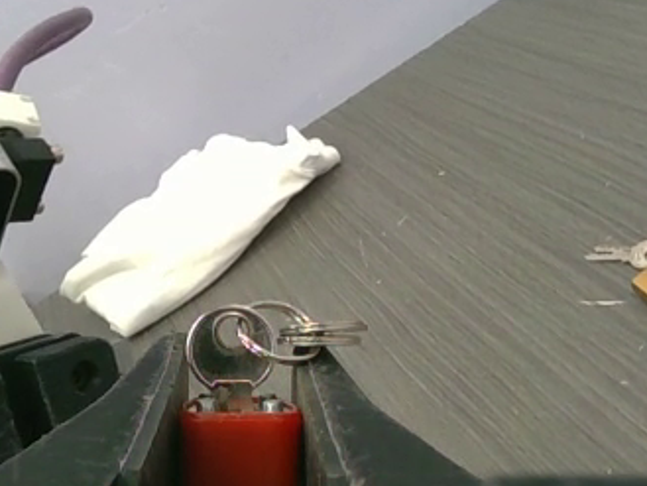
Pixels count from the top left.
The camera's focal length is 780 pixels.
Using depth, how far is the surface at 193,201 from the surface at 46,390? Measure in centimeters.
53.0

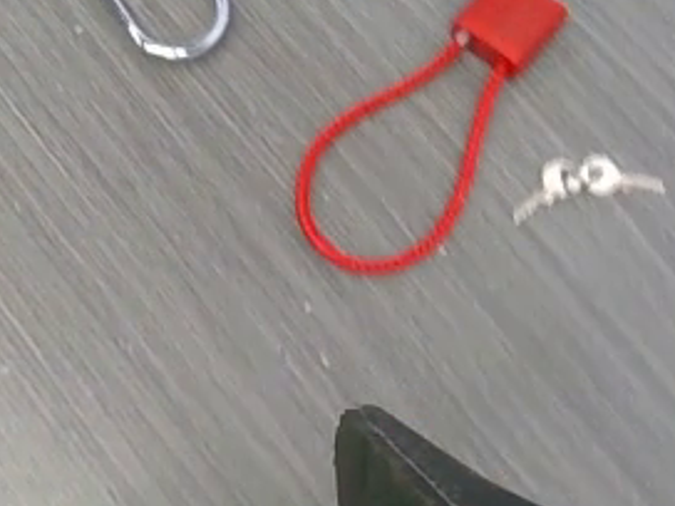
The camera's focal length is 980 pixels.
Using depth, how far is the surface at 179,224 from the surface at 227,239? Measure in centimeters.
2.0

